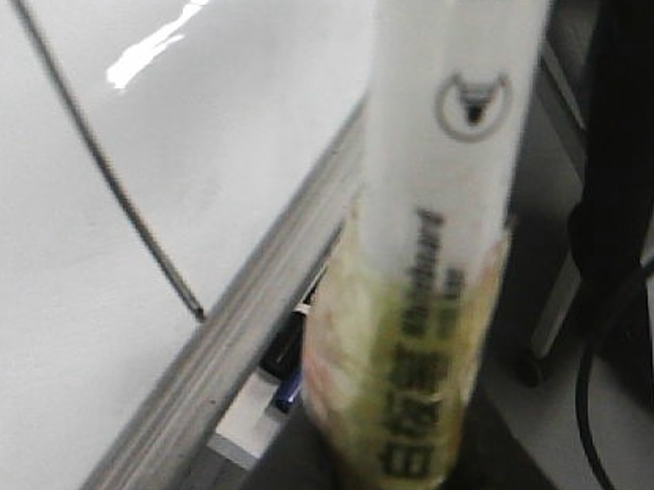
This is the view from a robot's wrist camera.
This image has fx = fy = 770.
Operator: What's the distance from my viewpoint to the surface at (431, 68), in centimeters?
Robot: ~6.8 centimetres.
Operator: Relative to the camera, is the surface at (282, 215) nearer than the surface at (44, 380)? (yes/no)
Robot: No.
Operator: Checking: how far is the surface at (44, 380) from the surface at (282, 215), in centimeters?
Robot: ~8.1 centimetres.
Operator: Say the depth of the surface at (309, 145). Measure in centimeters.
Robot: ~24.4 centimetres.
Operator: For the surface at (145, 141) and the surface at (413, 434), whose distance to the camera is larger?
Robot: The surface at (145, 141).
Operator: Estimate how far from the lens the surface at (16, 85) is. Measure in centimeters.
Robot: ~18.2 centimetres.
